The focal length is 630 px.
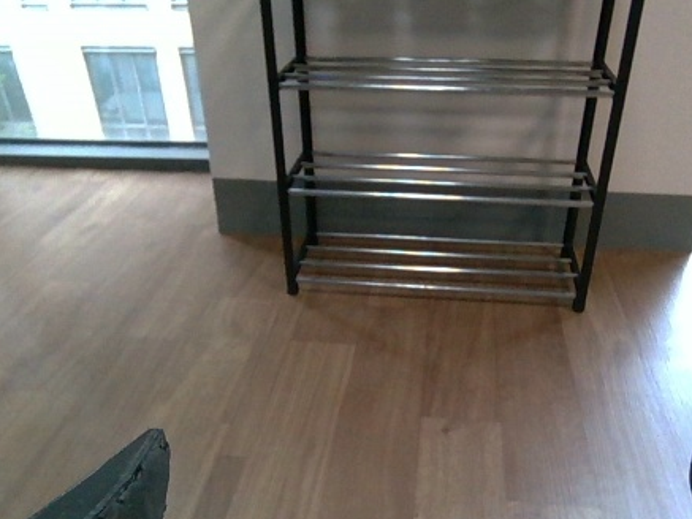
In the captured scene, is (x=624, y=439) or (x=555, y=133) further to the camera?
(x=555, y=133)

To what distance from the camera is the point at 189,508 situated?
2.309ft

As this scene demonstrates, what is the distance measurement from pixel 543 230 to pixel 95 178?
1.093 m

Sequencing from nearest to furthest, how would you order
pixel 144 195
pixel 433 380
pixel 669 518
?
pixel 669 518
pixel 433 380
pixel 144 195

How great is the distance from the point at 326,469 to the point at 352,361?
213mm

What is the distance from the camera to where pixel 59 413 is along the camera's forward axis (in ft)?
2.791

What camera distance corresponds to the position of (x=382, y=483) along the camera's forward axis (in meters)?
0.725

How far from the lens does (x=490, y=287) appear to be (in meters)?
1.089

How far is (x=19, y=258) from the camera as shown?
1.252m

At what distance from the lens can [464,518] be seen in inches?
26.59

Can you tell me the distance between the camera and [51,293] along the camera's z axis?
3.717ft

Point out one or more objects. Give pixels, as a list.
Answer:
- rack [445, 178]

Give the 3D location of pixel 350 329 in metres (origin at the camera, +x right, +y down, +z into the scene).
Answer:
(0.008, 0.113, 1.007)

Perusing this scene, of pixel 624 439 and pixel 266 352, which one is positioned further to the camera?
pixel 266 352

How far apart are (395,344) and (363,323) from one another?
7.5 centimetres

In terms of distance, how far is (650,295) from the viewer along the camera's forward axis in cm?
107.3

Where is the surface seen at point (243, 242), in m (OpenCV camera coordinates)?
(-0.205, -0.032, 1.286)

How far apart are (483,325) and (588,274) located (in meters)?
0.190
